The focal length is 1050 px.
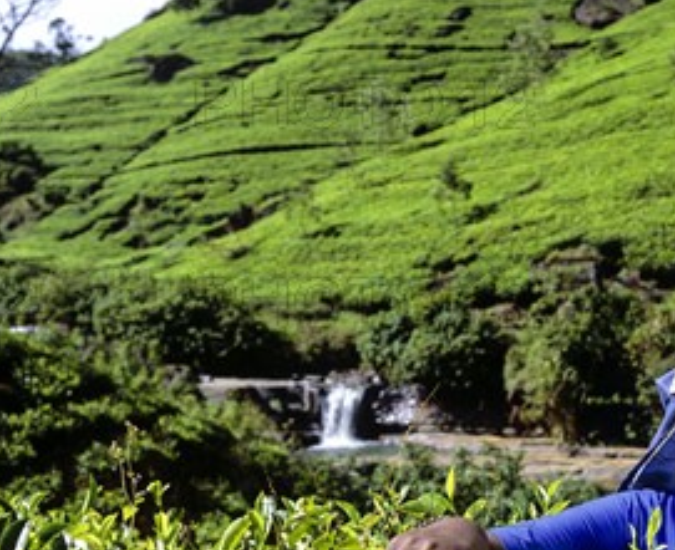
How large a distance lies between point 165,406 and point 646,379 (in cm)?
767

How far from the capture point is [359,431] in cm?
2016

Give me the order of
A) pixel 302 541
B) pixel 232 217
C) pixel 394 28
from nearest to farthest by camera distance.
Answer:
pixel 302 541 → pixel 232 217 → pixel 394 28

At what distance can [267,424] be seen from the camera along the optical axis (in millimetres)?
16795

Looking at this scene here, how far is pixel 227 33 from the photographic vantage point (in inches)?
2670

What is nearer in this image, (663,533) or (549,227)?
(663,533)

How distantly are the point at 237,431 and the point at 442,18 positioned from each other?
48.3 meters

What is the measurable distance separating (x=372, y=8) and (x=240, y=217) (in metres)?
25.2

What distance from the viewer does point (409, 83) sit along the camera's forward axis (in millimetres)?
49734

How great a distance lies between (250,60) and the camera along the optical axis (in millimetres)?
61718

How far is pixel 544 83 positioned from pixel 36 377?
3791cm

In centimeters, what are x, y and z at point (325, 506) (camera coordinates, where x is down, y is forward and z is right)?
(48, 217, -2)

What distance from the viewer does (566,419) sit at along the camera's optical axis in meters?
16.6

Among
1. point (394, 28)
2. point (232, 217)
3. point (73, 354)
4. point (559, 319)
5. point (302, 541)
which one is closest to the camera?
point (302, 541)

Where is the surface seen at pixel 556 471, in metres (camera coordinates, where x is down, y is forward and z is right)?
(2.50, 13.14, 2.79)

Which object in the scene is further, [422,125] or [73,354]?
[422,125]

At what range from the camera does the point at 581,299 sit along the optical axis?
18183 millimetres

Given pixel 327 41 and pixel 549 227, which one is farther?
pixel 327 41

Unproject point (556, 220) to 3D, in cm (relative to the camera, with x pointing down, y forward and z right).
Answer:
(-148, 2791, 592)

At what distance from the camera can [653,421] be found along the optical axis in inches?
611

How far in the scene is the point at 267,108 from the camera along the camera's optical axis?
52497 mm

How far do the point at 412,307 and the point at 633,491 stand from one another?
72.3 feet

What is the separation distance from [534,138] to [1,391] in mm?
28783
